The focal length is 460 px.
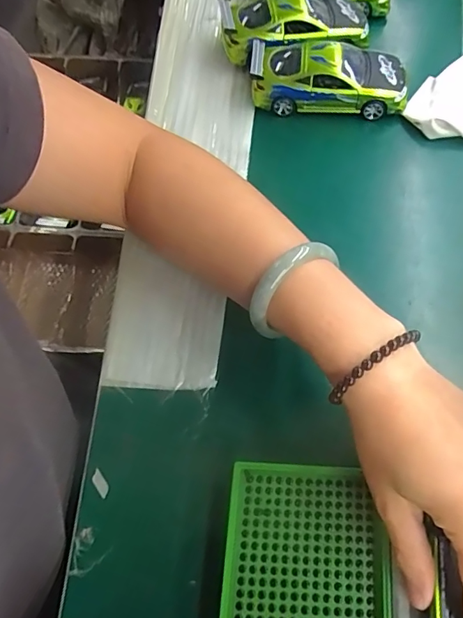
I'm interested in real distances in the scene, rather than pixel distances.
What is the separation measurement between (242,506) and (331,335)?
120 millimetres

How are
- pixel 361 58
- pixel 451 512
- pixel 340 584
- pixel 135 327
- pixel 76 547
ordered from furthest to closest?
1. pixel 361 58
2. pixel 135 327
3. pixel 76 547
4. pixel 340 584
5. pixel 451 512

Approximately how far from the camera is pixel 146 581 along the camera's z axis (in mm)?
278

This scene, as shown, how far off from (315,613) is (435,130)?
0.36m

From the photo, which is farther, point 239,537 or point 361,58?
point 361,58

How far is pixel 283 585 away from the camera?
255mm

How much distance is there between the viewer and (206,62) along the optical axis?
1.438ft

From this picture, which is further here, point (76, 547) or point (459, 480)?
point (76, 547)

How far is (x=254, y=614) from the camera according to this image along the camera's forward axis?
0.825 ft

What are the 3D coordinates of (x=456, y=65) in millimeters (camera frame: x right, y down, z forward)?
(203, -217, 395)

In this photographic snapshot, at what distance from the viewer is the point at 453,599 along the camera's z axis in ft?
0.70

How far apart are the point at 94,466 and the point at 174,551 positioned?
73mm

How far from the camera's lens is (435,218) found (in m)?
0.34

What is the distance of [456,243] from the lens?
32.8cm

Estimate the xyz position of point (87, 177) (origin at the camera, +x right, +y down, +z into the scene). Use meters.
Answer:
(-0.085, -0.079, 0.295)

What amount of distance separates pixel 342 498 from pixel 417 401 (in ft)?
0.31

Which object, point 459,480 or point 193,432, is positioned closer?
point 459,480

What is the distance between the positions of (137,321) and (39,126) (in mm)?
137

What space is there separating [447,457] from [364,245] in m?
0.18

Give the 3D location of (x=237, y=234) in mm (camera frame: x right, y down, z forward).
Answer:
(5, -43, 271)

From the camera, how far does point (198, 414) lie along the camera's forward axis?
31.3 cm

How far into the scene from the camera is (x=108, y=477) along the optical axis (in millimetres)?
302

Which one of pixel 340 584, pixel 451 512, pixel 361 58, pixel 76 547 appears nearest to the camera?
pixel 451 512
